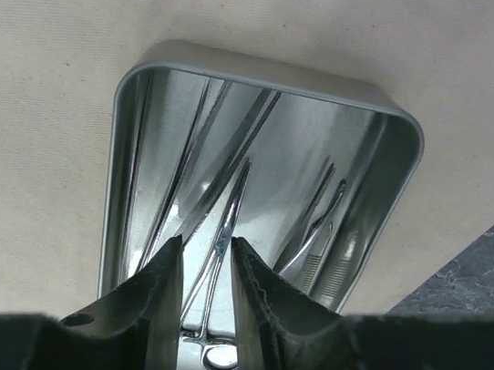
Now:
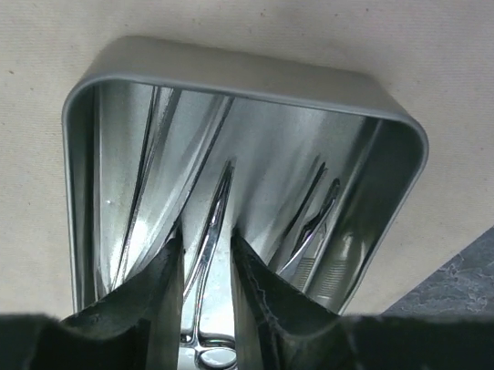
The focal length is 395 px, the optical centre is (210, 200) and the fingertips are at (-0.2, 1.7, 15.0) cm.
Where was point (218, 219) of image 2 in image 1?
[233, 213]
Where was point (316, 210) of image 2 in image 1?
[324, 209]
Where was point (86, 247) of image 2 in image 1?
[116, 235]
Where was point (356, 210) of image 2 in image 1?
[360, 210]
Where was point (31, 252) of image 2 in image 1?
[59, 235]
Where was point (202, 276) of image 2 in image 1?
[215, 269]
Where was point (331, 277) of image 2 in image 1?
[335, 276]
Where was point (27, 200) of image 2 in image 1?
[63, 183]
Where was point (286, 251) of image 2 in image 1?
[294, 248]
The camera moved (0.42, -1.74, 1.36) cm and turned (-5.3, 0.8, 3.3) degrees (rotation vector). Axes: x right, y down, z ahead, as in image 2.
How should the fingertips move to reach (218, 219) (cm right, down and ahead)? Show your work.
Same point in image 1: (233, 213)
Lens distortion: small
Corrected for the turn = (233, 213) rotated by (5.3, -0.8, -3.3) degrees = (227, 175)
Parallax in y = 175 - 219 = -44 px
Pixels from centre = 175 - 200 = -25 px
Depth = (focal length × move down - pixels from centre × move ahead) / parallax = (395 × (-1.74) - (-25) × 1.36) / (-44) = (-687.3 - (-34)) / (-44) = -653.3 / (-44) = 14.8 cm
Right of the camera = (x - centre x) × depth / focal length = (218 - 210) × 14.8 / 395 = 0.3 cm
Down from the camera = (y - centre y) × depth / focal length = (219 - 200) × 14.8 / 395 = 0.7 cm
From the fingertips = (right, down, depth) - fingertips = (0.3, 0.7, 14.8) - (-0.2, 1.7, 15.0) = (0.5, -1.0, -0.2) cm
Between the fingers? maybe
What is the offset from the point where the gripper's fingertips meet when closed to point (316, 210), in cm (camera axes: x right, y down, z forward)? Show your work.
Same point in image 1: (324, 209)
Lens distortion: small
Corrected for the turn = (324, 209) rotated by (5.3, -0.8, -3.3) degrees = (318, 166)
Parallax in y = 166 - 210 = -44 px
Pixels from centre = 166 - 200 = -34 px
Depth = (focal length × move down - pixels from centre × move ahead) / parallax = (395 × (-1.74) - (-34) × 1.36) / (-44) = (-687.3 - (-46.24)) / (-44) = -641.06 / (-44) = 14.6 cm
Right of the camera = (x - centre x) × depth / focal length = (316 - 210) × 14.6 / 395 = 3.9 cm
Down from the camera = (y - centre y) × depth / focal length = (210 - 200) × 14.6 / 395 = 0.4 cm
From the fingertips = (right, down, depth) - fingertips = (3.9, 0.4, 14.6) - (-0.2, 1.7, 15.0) = (4.1, -1.3, -0.4) cm
Between the fingers? maybe
